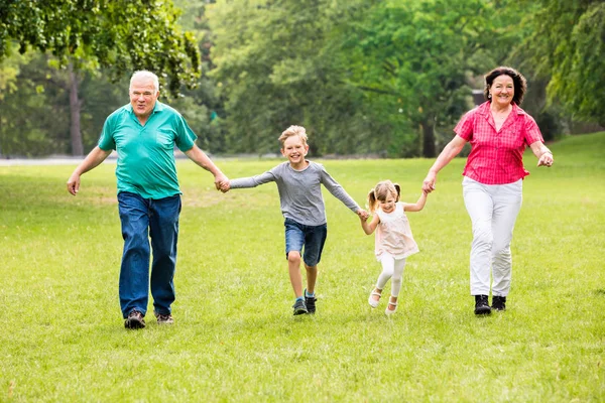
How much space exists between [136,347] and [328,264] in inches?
331

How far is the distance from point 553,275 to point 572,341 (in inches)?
237

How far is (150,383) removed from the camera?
952 cm

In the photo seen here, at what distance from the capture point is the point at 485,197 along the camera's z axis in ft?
43.4

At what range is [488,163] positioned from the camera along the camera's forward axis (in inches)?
519

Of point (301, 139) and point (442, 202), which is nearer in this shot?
point (301, 139)

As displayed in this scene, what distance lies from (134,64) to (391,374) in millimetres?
29139

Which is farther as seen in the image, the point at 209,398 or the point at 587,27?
the point at 587,27

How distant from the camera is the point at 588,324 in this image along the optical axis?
1204cm

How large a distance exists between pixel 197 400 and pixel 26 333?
3.96 meters

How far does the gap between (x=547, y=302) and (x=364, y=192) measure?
3023 centimetres

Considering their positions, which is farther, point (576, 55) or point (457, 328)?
point (576, 55)

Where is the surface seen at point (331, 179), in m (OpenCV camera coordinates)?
(0.26, -0.19, 13.35)

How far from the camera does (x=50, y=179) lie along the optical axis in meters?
52.1

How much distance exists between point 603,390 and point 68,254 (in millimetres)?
13832

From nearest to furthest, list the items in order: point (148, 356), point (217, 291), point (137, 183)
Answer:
point (148, 356), point (137, 183), point (217, 291)

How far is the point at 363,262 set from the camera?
19969mm

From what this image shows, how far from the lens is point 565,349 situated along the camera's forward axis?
10.6 m

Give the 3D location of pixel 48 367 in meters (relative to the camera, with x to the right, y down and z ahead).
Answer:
(-1.78, 1.17, 10.47)

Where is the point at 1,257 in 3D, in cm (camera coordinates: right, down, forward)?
(-426, 79, 2108)

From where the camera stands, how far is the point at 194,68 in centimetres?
4115

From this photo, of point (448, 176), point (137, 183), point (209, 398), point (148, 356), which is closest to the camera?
point (209, 398)

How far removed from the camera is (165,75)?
132 feet
